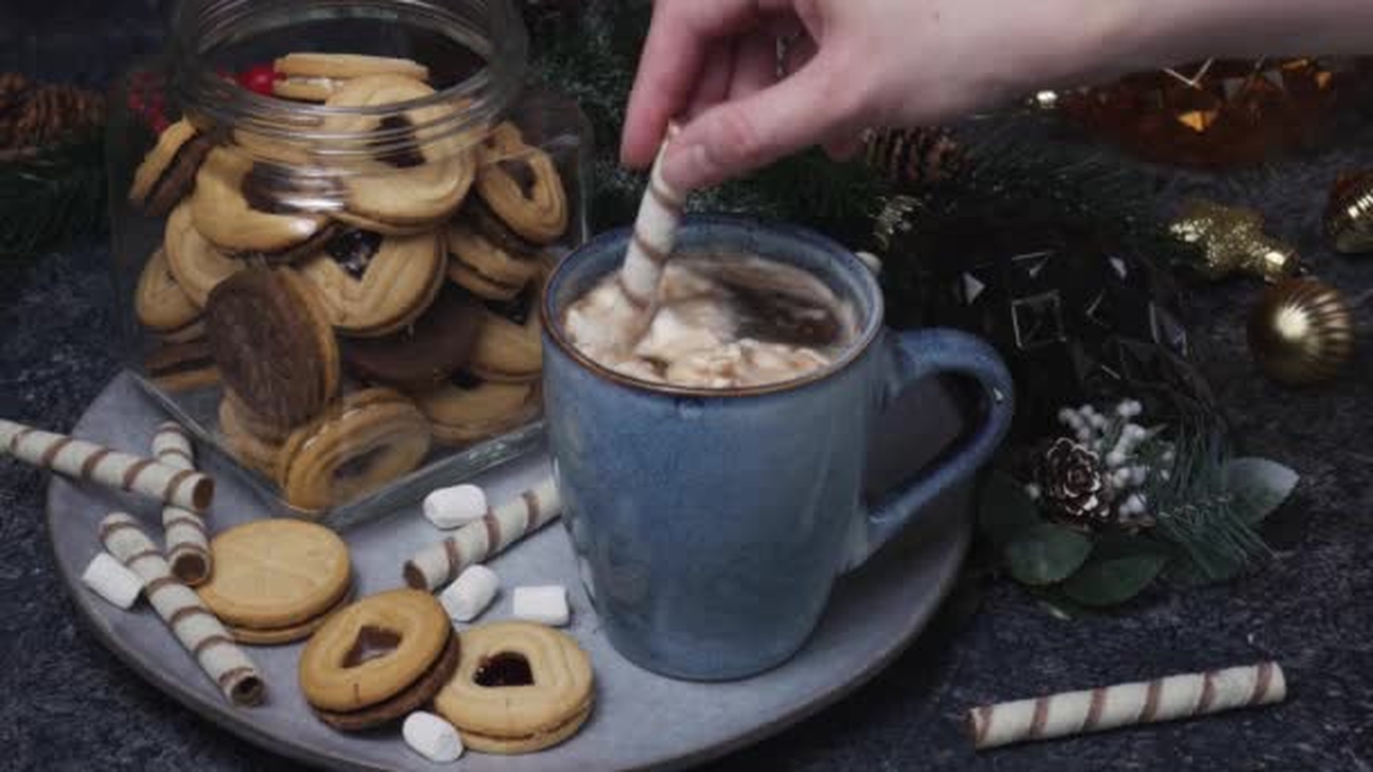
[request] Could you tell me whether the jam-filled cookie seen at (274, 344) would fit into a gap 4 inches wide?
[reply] Yes.
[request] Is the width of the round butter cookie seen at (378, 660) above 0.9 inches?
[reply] Yes.
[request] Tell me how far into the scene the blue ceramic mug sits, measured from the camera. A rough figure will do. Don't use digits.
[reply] Twenty-six inches.
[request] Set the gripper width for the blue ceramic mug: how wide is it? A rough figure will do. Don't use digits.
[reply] Five inches.
